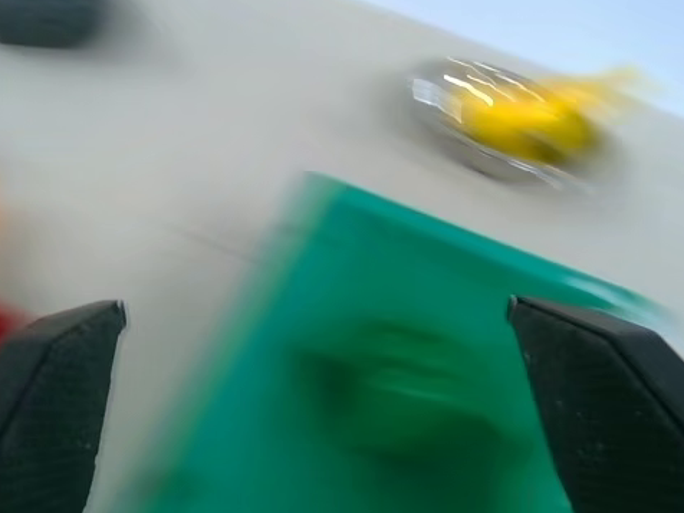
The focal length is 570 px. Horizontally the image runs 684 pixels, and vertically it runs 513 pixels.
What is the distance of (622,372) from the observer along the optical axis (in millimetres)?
70

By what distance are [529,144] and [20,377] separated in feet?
1.389

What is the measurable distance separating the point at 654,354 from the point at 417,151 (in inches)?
13.76

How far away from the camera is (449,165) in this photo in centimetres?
41.2

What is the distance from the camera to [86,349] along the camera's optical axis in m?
0.080

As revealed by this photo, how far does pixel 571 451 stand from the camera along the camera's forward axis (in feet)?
0.282

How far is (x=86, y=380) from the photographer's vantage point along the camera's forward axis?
7.9 centimetres

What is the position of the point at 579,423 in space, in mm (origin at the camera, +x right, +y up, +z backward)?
(34, -24, -83)

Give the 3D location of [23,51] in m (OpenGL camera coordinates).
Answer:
(-0.223, 0.145, -0.385)

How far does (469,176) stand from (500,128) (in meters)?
0.050

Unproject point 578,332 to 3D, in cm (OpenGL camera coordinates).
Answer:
(3.3, -1.1, -8.1)

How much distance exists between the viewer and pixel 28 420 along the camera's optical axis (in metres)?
0.061

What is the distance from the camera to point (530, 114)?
1.416 feet

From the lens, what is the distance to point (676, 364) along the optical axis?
0.073m

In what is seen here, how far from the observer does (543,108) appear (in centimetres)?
43.6
